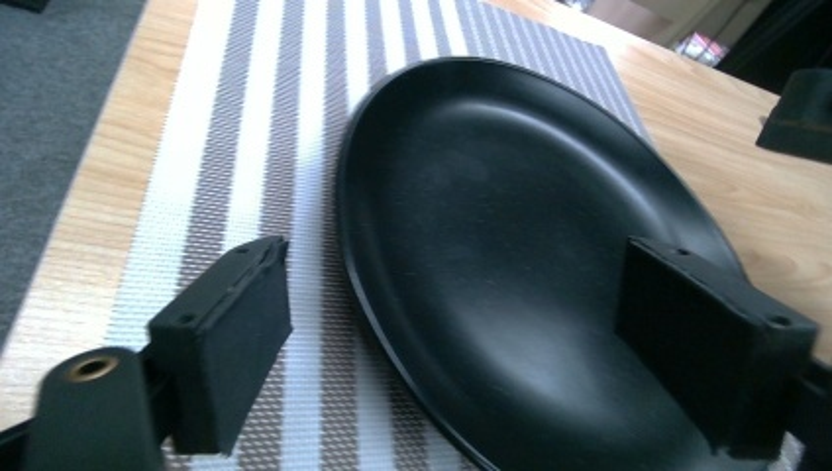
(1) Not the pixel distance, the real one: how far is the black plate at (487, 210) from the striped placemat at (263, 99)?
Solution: 11.1 centimeters.
